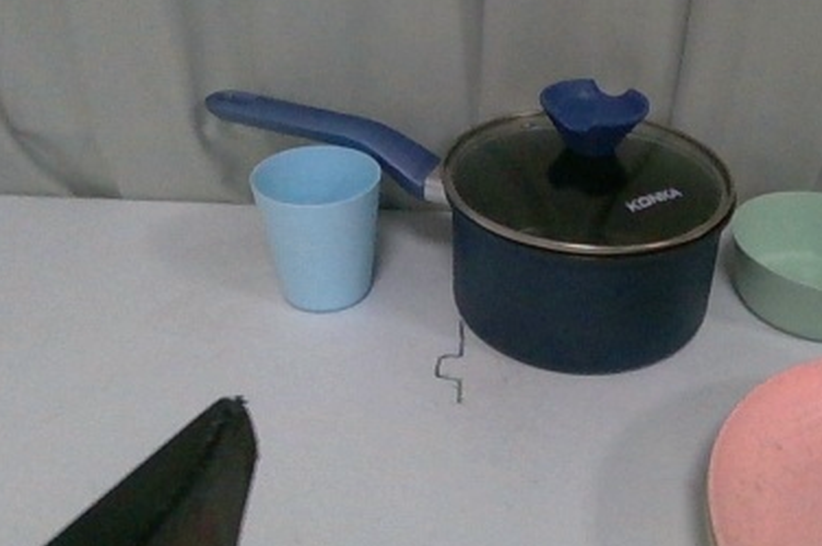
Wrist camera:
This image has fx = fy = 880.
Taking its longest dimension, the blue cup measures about 4.0in.
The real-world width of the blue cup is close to 2.5in.
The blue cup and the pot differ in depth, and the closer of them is the pot.
